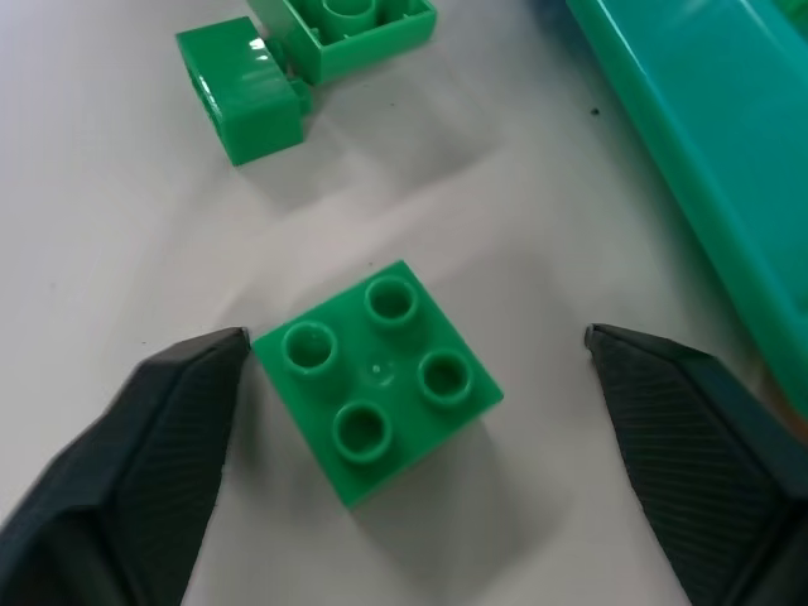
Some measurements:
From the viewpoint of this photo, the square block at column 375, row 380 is 3.2 in away.
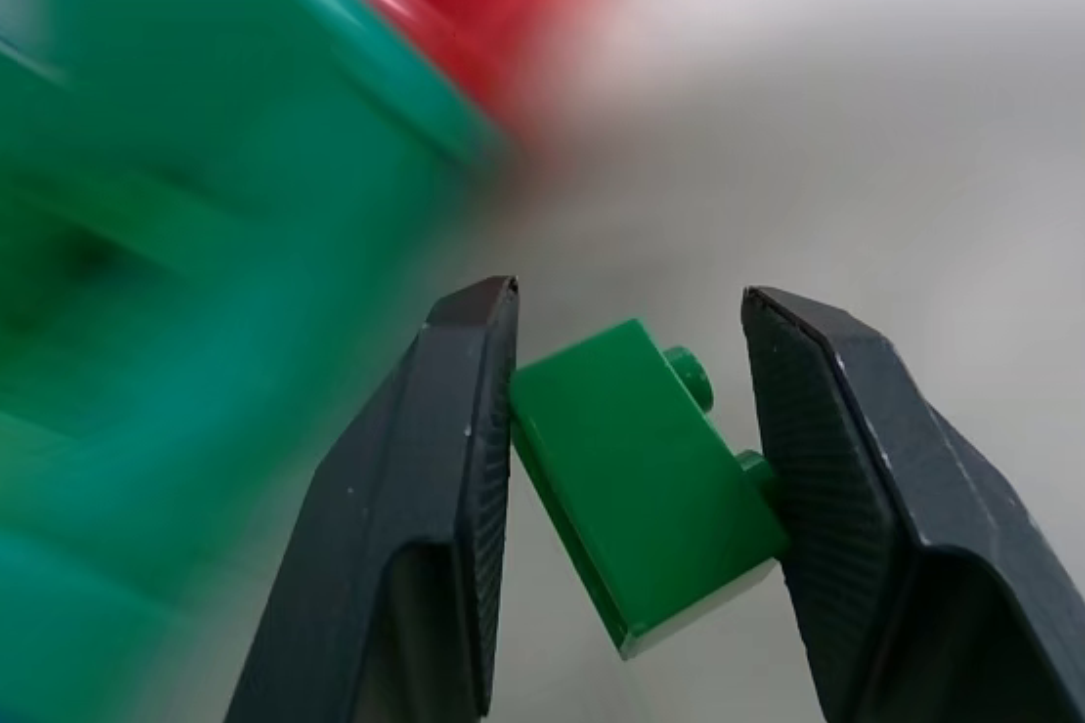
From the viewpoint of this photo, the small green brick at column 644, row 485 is 3.4 in away.
